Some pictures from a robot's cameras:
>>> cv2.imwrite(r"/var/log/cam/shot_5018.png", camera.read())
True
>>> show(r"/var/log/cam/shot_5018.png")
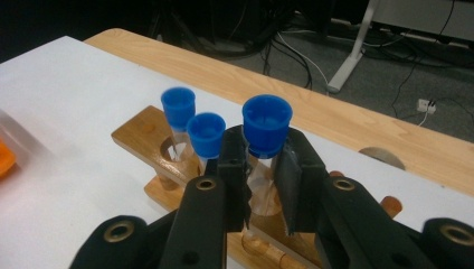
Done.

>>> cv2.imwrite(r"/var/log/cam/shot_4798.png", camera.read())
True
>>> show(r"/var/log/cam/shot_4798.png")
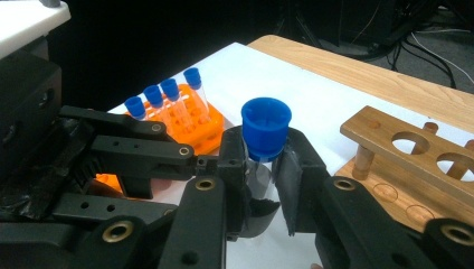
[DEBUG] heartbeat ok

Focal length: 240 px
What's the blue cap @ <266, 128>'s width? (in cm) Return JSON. {"value_cm": 1.2}
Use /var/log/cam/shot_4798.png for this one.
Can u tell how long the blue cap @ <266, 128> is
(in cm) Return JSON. {"value_cm": 2.0}
